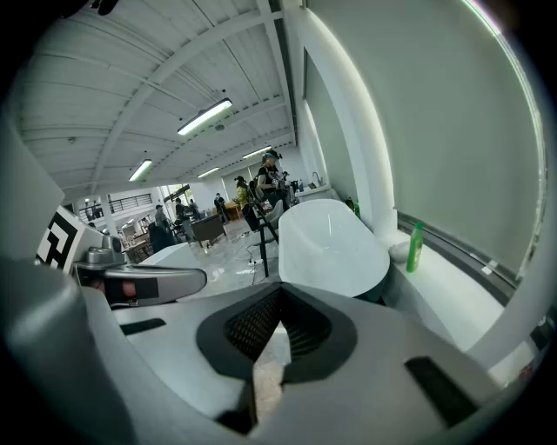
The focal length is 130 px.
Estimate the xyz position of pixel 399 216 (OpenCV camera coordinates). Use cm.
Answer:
(82.9, -3.2, 72.8)

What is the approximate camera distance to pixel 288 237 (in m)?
1.147

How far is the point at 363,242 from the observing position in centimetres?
79.4

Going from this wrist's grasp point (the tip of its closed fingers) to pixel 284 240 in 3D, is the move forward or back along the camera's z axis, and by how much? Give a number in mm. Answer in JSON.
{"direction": "forward", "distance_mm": 872}

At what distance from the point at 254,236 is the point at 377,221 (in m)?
1.205

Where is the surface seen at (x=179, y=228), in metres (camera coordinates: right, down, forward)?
(-3.394, 0.230, 3.839)

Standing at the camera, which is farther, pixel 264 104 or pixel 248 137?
pixel 248 137

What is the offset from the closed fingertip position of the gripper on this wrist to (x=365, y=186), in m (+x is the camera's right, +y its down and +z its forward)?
(0.542, -0.273, 0.619)

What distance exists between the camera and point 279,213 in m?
1.422

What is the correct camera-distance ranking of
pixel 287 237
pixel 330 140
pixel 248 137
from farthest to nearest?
pixel 248 137, pixel 330 140, pixel 287 237

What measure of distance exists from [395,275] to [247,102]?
324.1 cm

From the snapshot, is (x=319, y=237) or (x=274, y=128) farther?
(x=274, y=128)

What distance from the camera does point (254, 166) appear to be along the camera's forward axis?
4148 mm

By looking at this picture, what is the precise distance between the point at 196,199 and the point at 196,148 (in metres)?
1.849

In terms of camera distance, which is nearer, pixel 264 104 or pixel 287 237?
pixel 287 237

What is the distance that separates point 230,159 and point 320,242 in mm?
4102

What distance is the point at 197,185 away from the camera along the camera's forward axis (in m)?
4.074

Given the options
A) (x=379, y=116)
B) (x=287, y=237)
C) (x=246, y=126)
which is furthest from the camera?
(x=246, y=126)

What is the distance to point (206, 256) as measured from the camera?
253.2cm

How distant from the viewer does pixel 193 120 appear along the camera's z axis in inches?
61.58

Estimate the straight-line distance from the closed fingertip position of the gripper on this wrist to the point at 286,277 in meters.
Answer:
0.527

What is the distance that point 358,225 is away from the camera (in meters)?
0.855

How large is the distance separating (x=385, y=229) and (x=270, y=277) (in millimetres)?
1198

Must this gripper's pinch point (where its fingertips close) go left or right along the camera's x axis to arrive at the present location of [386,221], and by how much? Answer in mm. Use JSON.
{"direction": "right", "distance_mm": 703}

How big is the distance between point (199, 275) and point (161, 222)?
4370mm

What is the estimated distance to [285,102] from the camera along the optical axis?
209.9cm

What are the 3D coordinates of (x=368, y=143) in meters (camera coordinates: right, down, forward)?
(0.513, -0.449, 0.609)
